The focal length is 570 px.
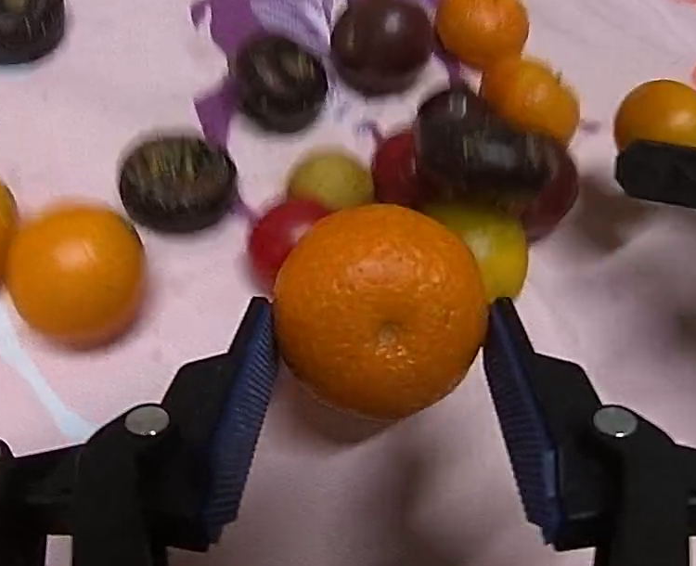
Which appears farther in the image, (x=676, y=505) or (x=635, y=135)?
(x=635, y=135)

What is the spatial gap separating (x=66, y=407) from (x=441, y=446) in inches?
4.08

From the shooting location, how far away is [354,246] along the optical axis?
10.8cm

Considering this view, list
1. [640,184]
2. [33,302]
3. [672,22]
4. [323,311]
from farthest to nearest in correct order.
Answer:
[672,22]
[640,184]
[33,302]
[323,311]

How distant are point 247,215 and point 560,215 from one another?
107mm

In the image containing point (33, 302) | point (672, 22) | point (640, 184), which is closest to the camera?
point (33, 302)

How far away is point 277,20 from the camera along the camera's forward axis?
8.93 inches

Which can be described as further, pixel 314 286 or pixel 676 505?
pixel 314 286

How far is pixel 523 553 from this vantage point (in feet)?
0.478

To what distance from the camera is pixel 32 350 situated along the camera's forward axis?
0.143m

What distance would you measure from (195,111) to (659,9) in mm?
330

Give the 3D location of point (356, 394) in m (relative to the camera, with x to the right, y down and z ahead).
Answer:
(0.002, 0.022, 0.110)

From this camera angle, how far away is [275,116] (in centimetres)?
18.9

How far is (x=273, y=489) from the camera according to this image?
143mm

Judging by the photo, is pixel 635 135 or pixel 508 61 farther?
pixel 508 61

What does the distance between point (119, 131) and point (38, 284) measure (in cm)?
8.0

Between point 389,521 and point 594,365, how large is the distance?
0.287 ft

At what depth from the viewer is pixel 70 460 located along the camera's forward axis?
0.078 meters

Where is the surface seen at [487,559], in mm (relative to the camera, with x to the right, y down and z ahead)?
(37, 79, 144)

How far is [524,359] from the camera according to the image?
0.099 meters

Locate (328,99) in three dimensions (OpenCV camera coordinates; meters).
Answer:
(-0.008, -0.071, 0.215)

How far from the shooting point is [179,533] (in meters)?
0.070

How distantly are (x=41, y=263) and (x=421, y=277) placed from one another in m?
0.090
